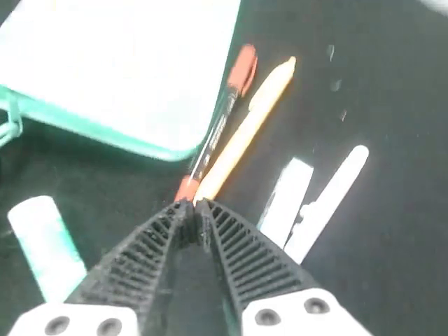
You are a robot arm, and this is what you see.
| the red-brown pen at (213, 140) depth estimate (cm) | 20.4 |
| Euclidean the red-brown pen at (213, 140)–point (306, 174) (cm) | 6.6 |
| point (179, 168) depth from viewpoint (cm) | 19.4 |
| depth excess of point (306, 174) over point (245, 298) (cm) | 12.9 |
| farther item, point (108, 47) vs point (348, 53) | point (348, 53) |
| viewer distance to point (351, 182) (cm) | 21.8 |
